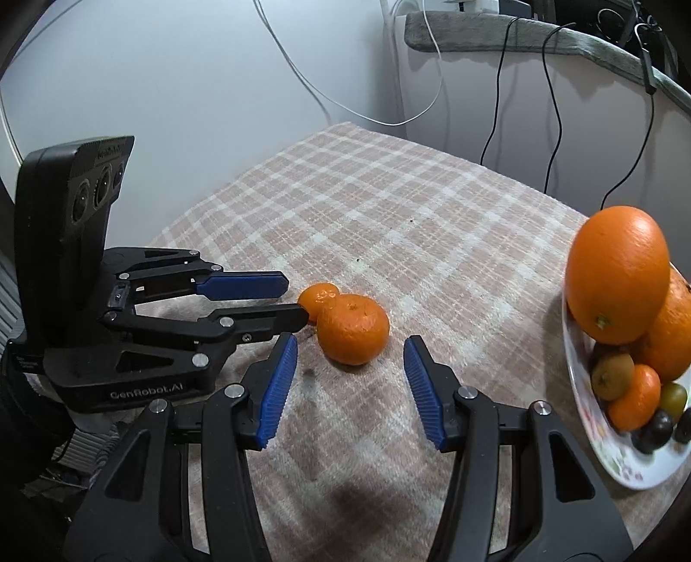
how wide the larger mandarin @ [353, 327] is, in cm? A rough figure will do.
4 cm
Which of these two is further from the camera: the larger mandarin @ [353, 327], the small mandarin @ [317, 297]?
the small mandarin
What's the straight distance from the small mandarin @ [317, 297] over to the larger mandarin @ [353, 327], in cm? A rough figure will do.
4 cm
